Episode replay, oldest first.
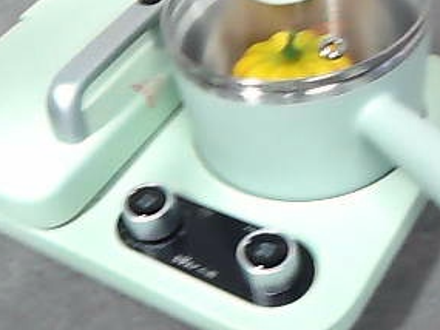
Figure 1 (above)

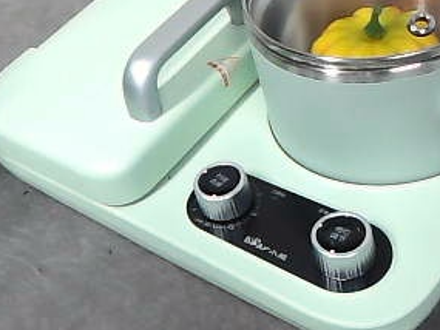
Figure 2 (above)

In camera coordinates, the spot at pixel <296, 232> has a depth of 40.2 cm.
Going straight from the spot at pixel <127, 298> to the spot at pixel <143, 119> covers 12.2 cm.
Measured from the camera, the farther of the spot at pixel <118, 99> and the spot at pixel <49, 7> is the spot at pixel <49, 7>.
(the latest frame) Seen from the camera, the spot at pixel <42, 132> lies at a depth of 47.1 cm.
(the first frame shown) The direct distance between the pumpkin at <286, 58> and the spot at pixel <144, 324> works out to 19.3 cm.
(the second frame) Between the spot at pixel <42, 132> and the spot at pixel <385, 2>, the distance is 23.4 cm.
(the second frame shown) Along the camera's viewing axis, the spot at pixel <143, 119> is 45.0 cm out.
